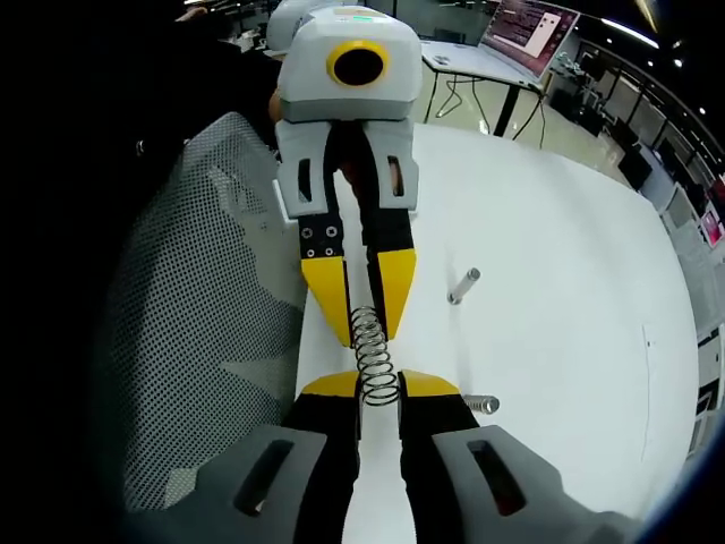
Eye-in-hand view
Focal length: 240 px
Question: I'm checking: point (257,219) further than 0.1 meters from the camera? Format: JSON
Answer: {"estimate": true}

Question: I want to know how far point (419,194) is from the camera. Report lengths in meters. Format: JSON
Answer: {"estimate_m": 0.327}

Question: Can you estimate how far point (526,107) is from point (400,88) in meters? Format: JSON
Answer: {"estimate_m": 3.637}

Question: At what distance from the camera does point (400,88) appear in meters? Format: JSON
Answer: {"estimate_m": 0.099}

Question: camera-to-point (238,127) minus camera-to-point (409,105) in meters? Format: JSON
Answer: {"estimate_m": 0.056}

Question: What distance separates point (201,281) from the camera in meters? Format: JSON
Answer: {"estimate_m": 0.160}

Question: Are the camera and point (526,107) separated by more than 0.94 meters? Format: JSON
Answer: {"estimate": true}

